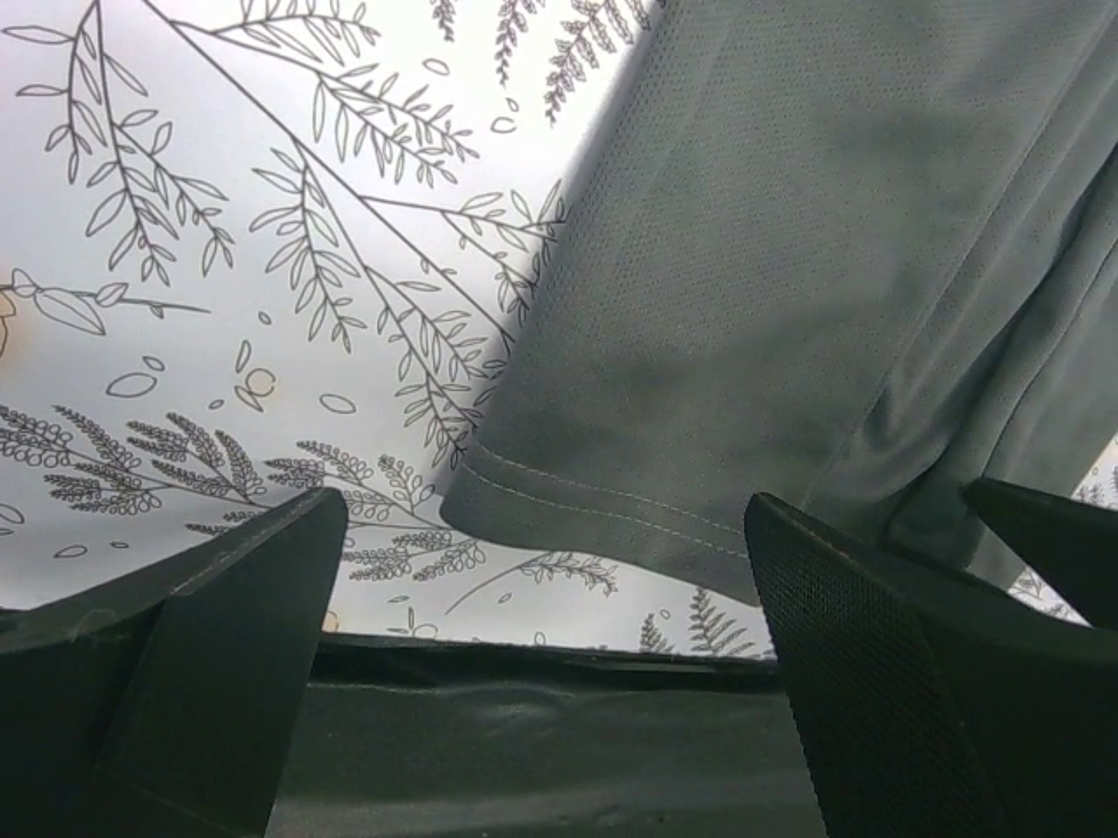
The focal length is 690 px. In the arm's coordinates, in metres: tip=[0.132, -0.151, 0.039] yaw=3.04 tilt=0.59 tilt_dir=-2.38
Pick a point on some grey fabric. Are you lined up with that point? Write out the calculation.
Grey fabric: at (825, 295)
Where the gripper would land: (508, 468)
Gap right in the picture ≈ 0.093 m
Gap up in the picture ≈ 0.032 m
Picture right, in the arm's axes = (cos(yaw), sin(yaw)) = (cos(3.04), sin(3.04)) = (-0.995, 0.101)
Picture up, in the arm's axes = (-sin(yaw), cos(yaw)) = (-0.101, -0.995)
Move = gap right × picture right + gap up × picture up = 0.093 × (-0.995, 0.101) + 0.032 × (-0.101, -0.995) = (-0.096, -0.022) m
Target = tip + move = (0.132, -0.151) + (-0.096, -0.022) = (0.036, -0.173) m
Length of the move = √((-0.096)² + (-0.022)²) = 0.098 m
Lined up (within 0.02 m)? 0.098 ≥ 0.02, so no
